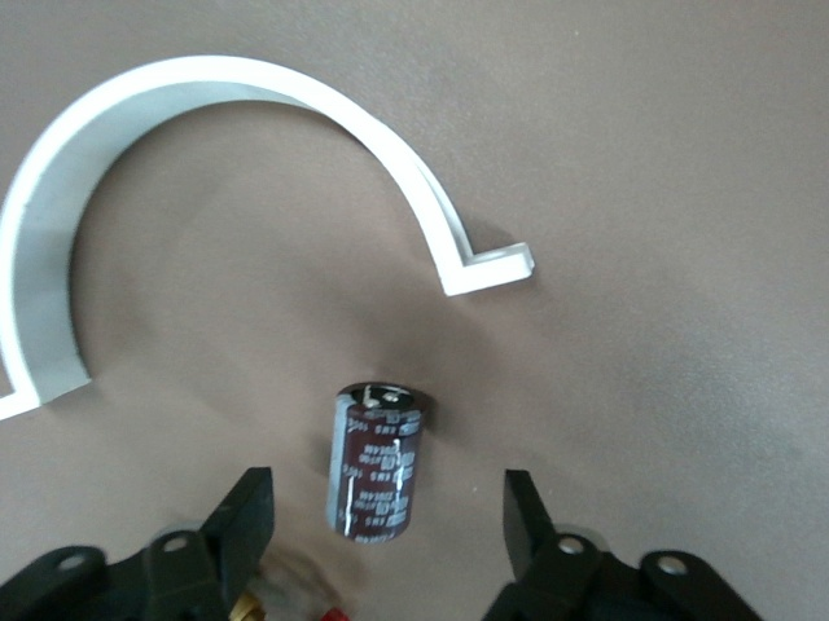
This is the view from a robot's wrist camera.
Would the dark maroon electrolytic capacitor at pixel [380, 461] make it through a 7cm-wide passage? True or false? True
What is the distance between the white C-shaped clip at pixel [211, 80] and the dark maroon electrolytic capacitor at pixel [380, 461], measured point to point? 13.0cm
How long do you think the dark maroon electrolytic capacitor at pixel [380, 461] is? 5.2cm
